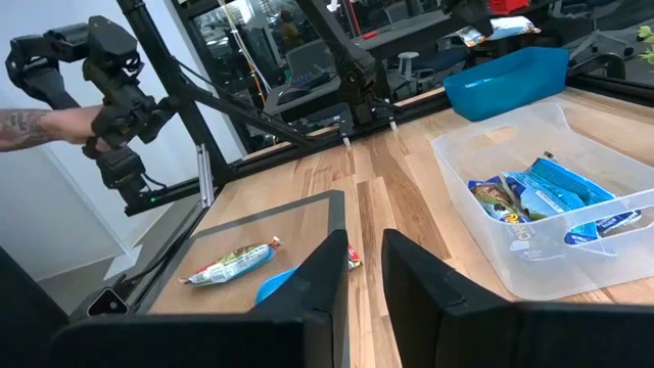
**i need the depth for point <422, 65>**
Depth: 3266 millimetres.

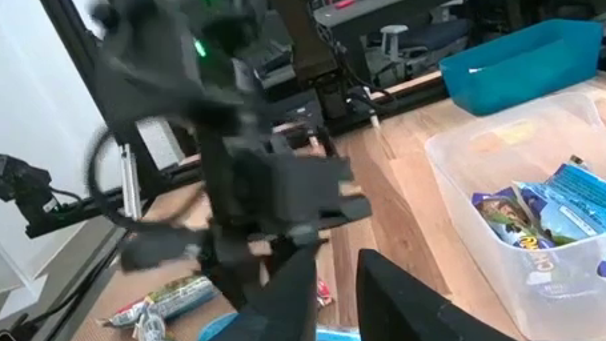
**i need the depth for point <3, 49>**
Depth: 3121 millimetres.

